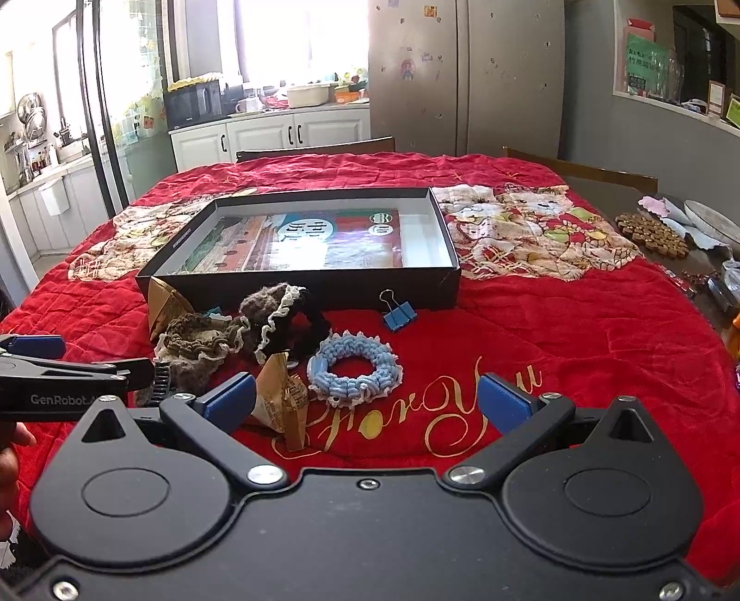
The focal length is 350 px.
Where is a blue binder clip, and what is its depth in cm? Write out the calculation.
Position in the image: (402, 315)
Endpoints: (382, 291), (405, 325)
Size in the image = sqrt((405 - 382)^2 + (325 - 291)^2) = 41 px
Physical size: about 3.5 cm
Distance = focal length * physical size / size in the image = 350 * 3.5 / 41 = 29.9 cm
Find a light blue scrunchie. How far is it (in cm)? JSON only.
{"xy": [340, 391], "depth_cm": 21.5}
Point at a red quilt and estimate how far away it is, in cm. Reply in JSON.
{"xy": [600, 336], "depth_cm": 25.9}
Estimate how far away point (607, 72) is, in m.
0.929
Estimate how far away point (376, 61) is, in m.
1.285
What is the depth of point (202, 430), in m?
0.068
